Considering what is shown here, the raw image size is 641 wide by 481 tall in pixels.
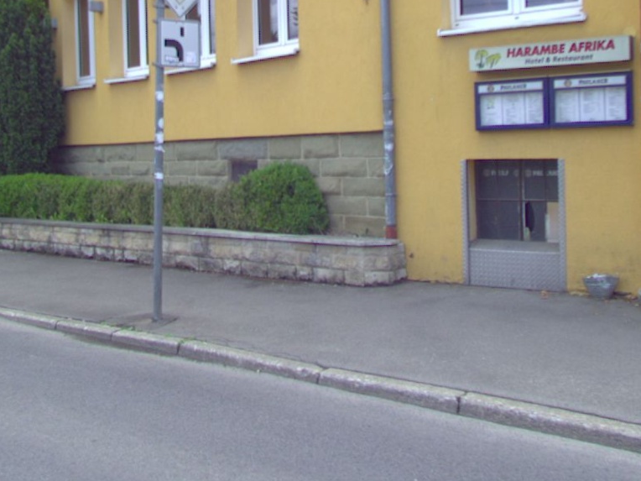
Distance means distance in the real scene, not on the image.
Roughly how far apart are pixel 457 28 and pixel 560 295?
8.43 feet

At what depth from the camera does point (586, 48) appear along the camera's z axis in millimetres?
7397

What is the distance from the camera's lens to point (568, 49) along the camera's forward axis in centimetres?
745

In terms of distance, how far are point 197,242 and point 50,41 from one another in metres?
5.41

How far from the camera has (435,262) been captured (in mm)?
8508

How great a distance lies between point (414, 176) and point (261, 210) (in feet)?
6.15

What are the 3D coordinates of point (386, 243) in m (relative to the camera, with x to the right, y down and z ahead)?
(0.63, 0.02, 8.37)

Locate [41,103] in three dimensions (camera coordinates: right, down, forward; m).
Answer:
(-4.53, -2.14, 13.09)

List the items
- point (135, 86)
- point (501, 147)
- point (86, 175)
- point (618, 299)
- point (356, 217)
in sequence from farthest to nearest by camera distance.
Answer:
point (86, 175), point (135, 86), point (356, 217), point (501, 147), point (618, 299)

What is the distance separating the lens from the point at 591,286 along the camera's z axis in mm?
7726

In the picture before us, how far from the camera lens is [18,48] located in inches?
498

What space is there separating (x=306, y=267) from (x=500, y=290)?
78.1 inches

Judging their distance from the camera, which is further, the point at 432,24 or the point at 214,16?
the point at 214,16

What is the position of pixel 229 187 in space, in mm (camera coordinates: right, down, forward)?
(-1097, -617, 9935)

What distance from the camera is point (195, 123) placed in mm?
10945

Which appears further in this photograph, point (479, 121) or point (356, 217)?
point (356, 217)

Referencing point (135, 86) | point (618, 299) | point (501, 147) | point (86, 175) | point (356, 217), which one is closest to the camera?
point (618, 299)

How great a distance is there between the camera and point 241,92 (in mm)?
10174

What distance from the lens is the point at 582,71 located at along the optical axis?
7506 millimetres

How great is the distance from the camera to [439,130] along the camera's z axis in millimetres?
8300

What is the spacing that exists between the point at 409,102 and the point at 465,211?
1.17 metres

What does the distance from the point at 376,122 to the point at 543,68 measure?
1752mm

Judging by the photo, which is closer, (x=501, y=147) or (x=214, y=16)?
(x=501, y=147)
